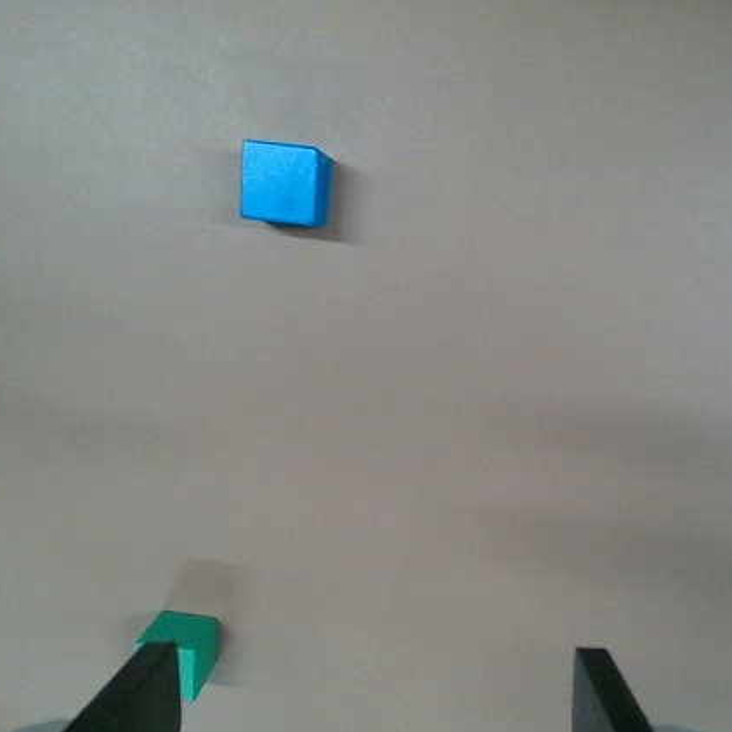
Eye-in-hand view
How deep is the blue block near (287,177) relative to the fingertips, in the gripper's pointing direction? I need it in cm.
around 29 cm
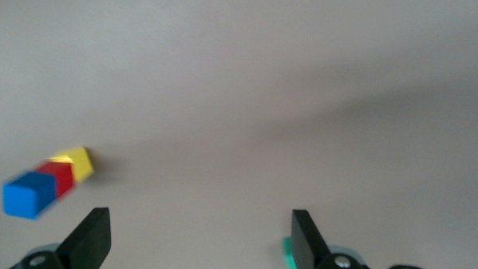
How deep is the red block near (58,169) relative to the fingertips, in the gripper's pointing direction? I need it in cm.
around 33 cm
